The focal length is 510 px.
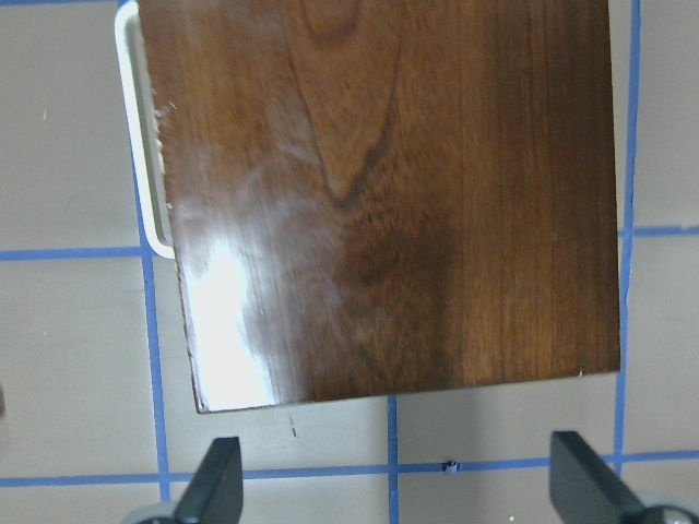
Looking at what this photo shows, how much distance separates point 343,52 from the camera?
280 millimetres

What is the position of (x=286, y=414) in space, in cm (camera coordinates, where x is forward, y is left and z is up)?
(53.0, 6.9, -15.7)

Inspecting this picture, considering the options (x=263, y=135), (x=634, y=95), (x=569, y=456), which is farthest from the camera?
(x=634, y=95)

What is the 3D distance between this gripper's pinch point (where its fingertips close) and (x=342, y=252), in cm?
15.1

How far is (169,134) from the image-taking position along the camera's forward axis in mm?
282

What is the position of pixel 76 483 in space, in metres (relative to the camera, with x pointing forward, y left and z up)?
(0.533, 0.291, -0.231)

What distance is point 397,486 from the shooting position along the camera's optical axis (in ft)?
1.779

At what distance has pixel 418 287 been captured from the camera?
300 mm

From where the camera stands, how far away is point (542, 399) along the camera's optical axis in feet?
1.756

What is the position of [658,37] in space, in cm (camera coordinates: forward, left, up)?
(49.2, -29.8, 22.1)

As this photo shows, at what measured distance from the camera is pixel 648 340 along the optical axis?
53.1 centimetres

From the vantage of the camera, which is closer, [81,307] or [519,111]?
[519,111]

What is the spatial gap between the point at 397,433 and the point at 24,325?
1.305ft

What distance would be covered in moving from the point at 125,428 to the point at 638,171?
1.926 feet

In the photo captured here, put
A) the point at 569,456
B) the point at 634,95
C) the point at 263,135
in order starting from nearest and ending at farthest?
the point at 569,456 < the point at 263,135 < the point at 634,95

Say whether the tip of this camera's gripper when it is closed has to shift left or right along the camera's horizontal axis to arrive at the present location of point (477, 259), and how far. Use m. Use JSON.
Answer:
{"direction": "right", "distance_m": 0.061}

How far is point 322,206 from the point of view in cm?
29.1

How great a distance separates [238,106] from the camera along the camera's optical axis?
0.282 m

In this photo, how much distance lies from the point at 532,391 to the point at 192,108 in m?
0.436

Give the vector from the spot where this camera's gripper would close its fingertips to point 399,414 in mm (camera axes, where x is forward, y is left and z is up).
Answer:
(372, -37, -101)

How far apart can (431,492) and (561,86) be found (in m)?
0.433

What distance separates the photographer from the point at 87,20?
1.573 ft

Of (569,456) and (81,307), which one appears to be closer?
(569,456)

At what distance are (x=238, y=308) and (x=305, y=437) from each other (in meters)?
0.283

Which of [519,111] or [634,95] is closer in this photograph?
[519,111]

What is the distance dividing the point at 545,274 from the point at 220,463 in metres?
0.232

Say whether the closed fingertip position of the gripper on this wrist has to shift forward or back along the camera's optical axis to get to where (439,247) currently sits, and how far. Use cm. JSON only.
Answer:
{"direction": "forward", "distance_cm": 13.6}
